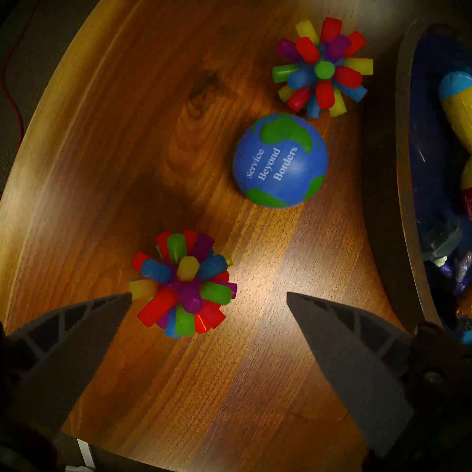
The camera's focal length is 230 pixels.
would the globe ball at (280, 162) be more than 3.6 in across No
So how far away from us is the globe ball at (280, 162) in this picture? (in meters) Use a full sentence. The globe ball at (280, 162) appears at a camera distance of 0.132 m.
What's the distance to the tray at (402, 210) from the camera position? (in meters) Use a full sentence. The depth of the tray at (402, 210) is 0.152 m.
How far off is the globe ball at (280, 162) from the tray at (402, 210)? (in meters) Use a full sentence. In the real scene, the tray at (402, 210) and the globe ball at (280, 162) are separated by 0.105 m, point to point.
